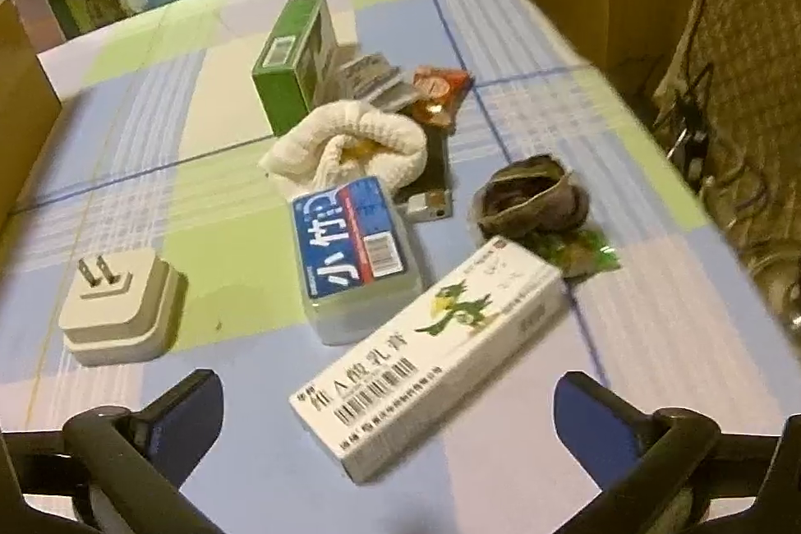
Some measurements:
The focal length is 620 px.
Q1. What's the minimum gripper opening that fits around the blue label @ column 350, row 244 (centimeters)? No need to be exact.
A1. 5 centimeters

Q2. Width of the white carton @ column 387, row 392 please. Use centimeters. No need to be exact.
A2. It's about 5 centimeters across.

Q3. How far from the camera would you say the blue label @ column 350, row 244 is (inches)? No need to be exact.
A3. 12 inches or so.

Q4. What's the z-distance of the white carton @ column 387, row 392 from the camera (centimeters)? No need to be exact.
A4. Roughly 24 centimeters from the viewpoint.

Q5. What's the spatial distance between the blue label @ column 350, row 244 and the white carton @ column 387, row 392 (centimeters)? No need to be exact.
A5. I get 8 centimeters.

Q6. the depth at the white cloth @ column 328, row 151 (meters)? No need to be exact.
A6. Roughly 0.34 meters.

